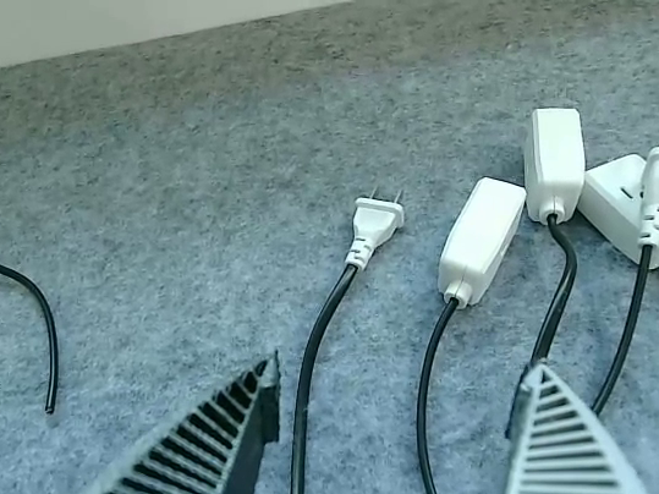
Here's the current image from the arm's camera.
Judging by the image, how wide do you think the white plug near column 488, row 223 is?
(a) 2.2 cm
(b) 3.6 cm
a
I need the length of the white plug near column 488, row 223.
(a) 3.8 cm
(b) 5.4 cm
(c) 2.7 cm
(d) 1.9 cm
b
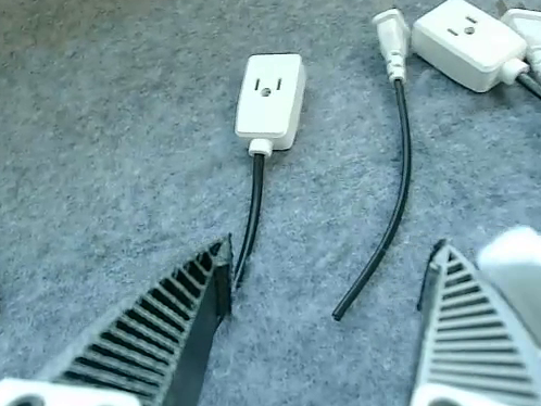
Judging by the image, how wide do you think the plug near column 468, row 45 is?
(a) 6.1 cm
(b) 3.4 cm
b
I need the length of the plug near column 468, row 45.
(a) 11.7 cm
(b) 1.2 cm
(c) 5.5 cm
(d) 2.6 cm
c
